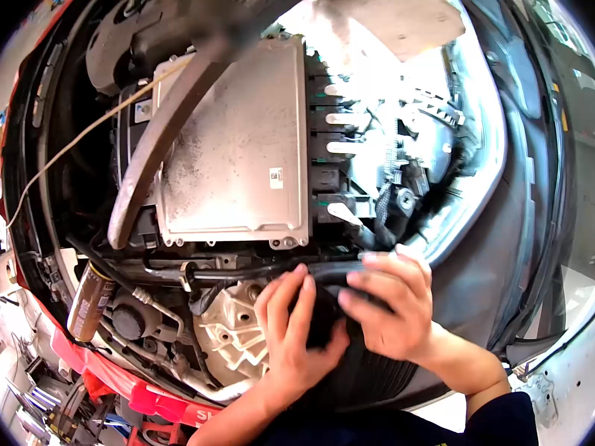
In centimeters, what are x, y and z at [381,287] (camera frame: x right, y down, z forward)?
(6.9, 5.2, 17.3)

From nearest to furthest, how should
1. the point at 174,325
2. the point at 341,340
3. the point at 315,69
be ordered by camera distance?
1. the point at 315,69
2. the point at 341,340
3. the point at 174,325

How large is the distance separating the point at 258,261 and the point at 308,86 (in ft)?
0.67

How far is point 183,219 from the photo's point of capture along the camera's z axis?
22.2 centimetres

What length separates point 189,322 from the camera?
14.37 inches

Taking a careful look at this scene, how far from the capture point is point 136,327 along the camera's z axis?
292mm

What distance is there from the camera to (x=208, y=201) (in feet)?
0.71

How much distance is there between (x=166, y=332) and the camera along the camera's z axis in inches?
13.60

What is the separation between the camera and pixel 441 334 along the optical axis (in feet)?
0.71

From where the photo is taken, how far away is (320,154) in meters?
0.21

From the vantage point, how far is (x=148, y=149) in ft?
0.54

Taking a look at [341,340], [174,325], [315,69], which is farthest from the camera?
[174,325]

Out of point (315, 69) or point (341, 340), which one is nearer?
point (315, 69)

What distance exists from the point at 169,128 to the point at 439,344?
0.36 metres

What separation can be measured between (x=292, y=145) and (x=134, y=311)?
1.187 feet

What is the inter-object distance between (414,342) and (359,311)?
0.06 m

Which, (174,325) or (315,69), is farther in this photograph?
(174,325)

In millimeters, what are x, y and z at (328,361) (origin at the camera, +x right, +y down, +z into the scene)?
(33, 147, 208)

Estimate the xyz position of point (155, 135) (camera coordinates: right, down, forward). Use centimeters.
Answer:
(-12.2, -7.8, 16.0)

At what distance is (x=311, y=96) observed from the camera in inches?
7.65

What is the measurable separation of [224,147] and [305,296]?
0.524ft

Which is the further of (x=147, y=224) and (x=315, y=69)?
(x=147, y=224)

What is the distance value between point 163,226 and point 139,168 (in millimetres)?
81
